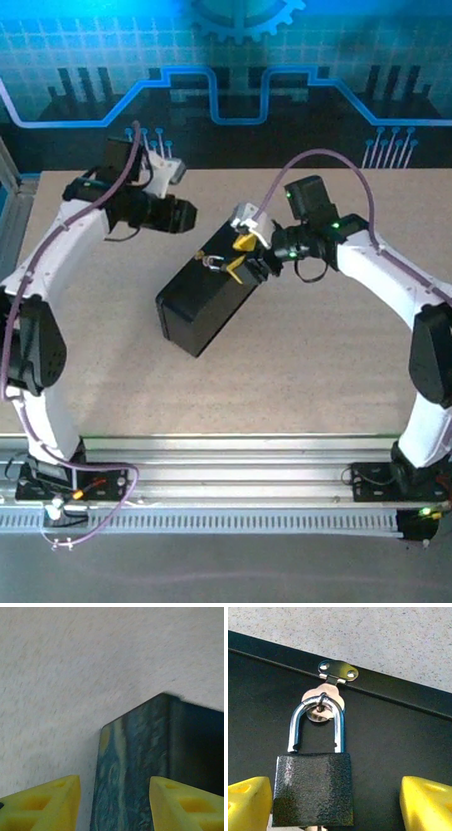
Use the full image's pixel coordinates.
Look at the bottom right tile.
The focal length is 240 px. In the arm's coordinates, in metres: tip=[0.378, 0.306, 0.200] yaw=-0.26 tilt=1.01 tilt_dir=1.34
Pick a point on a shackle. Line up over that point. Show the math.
Shackle: at (339, 728)
Where the gripper would land: (335, 789)
Offset right in the picture ~ 0.002 m
Offset up in the picture ~ 0.028 m
Picture right, in the arm's axes = (cos(yaw), sin(yaw)) = (cos(-0.26), sin(-0.26)) = (0.966, -0.257)
Picture up, in the arm's axes = (-sin(yaw), cos(yaw)) = (0.257, 0.966)
Move = offset right * picture right + offset up * picture up = 0.002 * (0.966, -0.257) + 0.028 * (0.257, 0.966) = (0.009, 0.027) m
New position = tip + move = (0.378, 0.306) + (0.009, 0.027) = (0.387, 0.333) m
Distance to move = sqrt(0.009**2 + 0.027**2) = 0.028 m
Already lined up (within 0.02 m)? 0.028 >= 0.02, so no
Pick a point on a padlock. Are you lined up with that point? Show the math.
Padlock: at (312, 788)
Where the gripper would land: (335, 789)
Offset right in the picture ~ -0.009 m
Offset up in the picture ~ 0.000 m
Picture right, in the arm's axes = (cos(yaw), sin(yaw)) = (cos(-0.26), sin(-0.26)) = (0.966, -0.257)
Picture up, in the arm's axes = (-sin(yaw), cos(yaw)) = (0.257, 0.966)
Move = offset right * picture right + offset up * picture up = -0.009 * (0.966, -0.257) + 0.000 * (0.257, 0.966) = (-0.009, 0.002) m
New position = tip + move = (0.378, 0.306) + (-0.009, 0.002) = (0.369, 0.308) m
Distance to move = sqrt((-0.009)**2 + 0.002**2) = 0.009 m
Lined up (within 0.02 m)? 0.009 < 0.02, so yes
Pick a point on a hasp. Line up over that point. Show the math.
Hasp: at (338, 672)
Where the gripper would land: (335, 789)
Offset right in the picture ~ 0.002 m
Offset up in the picture ~ 0.063 m
Picture right, in the arm's axes = (cos(yaw), sin(yaw)) = (cos(-0.26), sin(-0.26)) = (0.966, -0.257)
Picture up, in the arm's axes = (-sin(yaw), cos(yaw)) = (0.257, 0.966)
Move = offset right * picture right + offset up * picture up = 0.002 * (0.966, -0.257) + 0.063 * (0.257, 0.966) = (0.018, 0.060) m
New position = tip + move = (0.378, 0.306) + (0.018, 0.060) = (0.396, 0.366) m
Distance to move = sqrt(0.018**2 + 0.060**2) = 0.063 m
Already lined up (within 0.02 m)? 0.063 >= 0.02, so no
